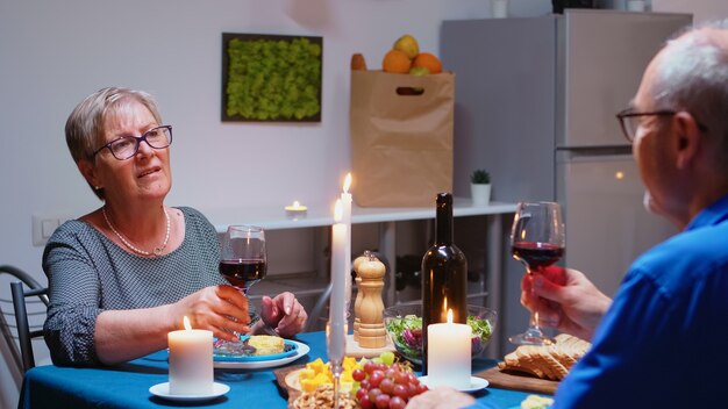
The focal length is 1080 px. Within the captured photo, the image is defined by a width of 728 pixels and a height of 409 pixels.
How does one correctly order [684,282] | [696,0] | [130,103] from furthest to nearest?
1. [696,0]
2. [130,103]
3. [684,282]

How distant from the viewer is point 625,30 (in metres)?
4.17

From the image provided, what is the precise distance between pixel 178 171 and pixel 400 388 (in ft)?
7.66

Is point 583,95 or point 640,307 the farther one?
point 583,95

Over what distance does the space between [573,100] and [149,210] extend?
206 cm

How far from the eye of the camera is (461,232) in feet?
14.3

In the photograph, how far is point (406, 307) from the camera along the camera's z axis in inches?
83.4

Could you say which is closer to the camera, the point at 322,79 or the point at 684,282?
the point at 684,282

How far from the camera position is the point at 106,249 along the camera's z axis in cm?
239

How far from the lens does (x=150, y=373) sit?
2.03 metres

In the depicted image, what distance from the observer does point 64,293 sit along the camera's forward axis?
7.18 feet

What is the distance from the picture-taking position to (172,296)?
8.01 ft

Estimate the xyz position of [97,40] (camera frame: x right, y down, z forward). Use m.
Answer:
(-0.89, -0.55, 3.60)

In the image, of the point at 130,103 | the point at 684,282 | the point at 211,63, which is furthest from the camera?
the point at 211,63

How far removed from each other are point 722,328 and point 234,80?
2.89 meters

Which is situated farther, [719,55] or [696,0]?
[696,0]

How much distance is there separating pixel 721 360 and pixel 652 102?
0.32 metres

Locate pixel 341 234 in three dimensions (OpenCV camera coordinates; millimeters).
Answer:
(-31, 40, 1469)

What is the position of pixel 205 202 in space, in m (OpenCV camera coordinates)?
(-0.57, -0.01, 3.91)

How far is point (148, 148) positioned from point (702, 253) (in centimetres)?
152

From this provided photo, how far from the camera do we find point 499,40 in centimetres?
423

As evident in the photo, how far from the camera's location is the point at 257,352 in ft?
6.85

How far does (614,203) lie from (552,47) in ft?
2.19
